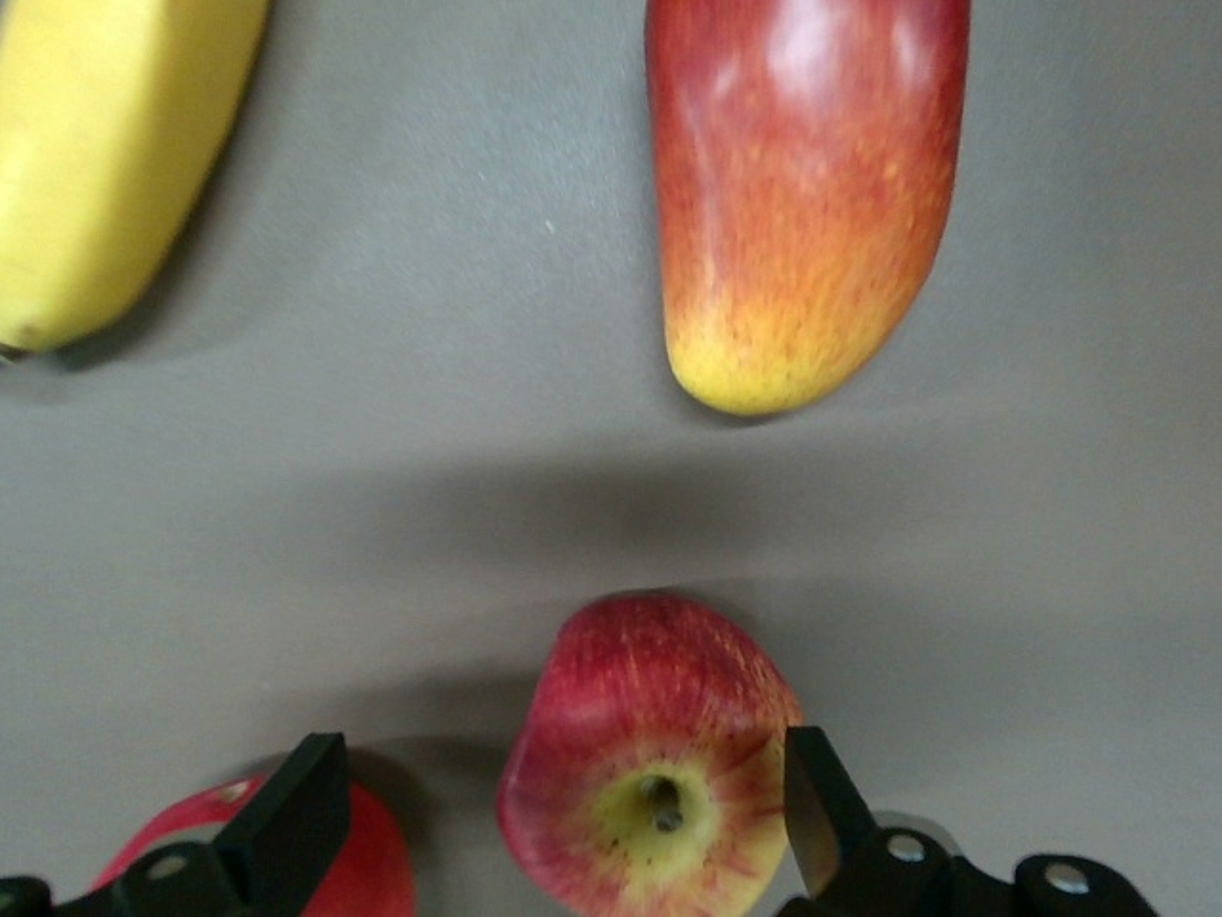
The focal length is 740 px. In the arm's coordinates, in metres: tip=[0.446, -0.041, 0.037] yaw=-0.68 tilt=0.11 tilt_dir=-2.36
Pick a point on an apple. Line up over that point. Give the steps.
Apple: pixel (650, 763)
Spot straight below the gripper: (570, 746)
Offset right in the picture: about 0.017 m
Offset up in the picture: about 0.004 m
Picture right, in the arm's axes = (cos(yaw), sin(yaw)) = (cos(-0.68), sin(-0.68)) = (0.778, -0.629)
Picture up, in the arm's axes = (-sin(yaw), cos(yaw)) = (0.629, 0.778)
Move = offset right * picture right + offset up * picture up = 0.017 * (0.778, -0.629) + 0.004 * (0.629, 0.778) = (0.016, -0.008) m
New position = tip + move = (0.446, -0.041) + (0.016, -0.008) = (0.462, -0.049) m
Distance to move = sqrt(0.016^2 + (-0.008)^2) = 0.018 m
Lined up before moving (within 0.02 m)? 0.018 < 0.02, so yes
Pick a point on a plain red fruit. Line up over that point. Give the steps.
Plain red fruit: pixel (371, 874)
Spot straight below the gripper: (570, 746)
Offset right in the picture: about -0.051 m
Offset up in the picture: about -0.040 m
Picture right, in the arm's axes = (cos(yaw), sin(yaw)) = (cos(-0.68), sin(-0.68)) = (0.778, -0.629)
Picture up, in the arm's axes = (-sin(yaw), cos(yaw)) = (0.629, 0.778)
Move = offset right * picture right + offset up * picture up = -0.051 * (0.778, -0.629) + (-0.040) * (0.629, 0.778) = (-0.065, 0.001) m
New position = tip + move = (0.446, -0.041) + (-0.065, 0.001) = (0.381, -0.040) m
Distance to move = sqrt((-0.065)^2 + 0.001^2) = 0.065 m
Lined up before moving (within 0.02 m)? 0.065 >= 0.02, so no
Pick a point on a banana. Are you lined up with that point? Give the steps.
Banana: pixel (105, 161)
Spot straight below the gripper: (570, 746)
Offset right in the picture: about -0.094 m
Offset up in the picture: about 0.127 m
Picture right, in the arm's axes = (cos(yaw), sin(yaw)) = (cos(-0.68), sin(-0.68)) = (0.778, -0.629)
Picture up, in the arm's axes = (-sin(yaw), cos(yaw)) = (0.629, 0.778)
Move = offset right * picture right + offset up * picture up = -0.094 * (0.778, -0.629) + 0.127 * (0.629, 0.778) = (0.007, 0.158) m
New position = tip + move = (0.446, -0.041) + (0.007, 0.158) = (0.453, 0.117) m
Distance to move = sqrt(0.007^2 + 0.158^2) = 0.158 m
Lined up (within 0.02 m)? 0.158 >= 0.02, so no
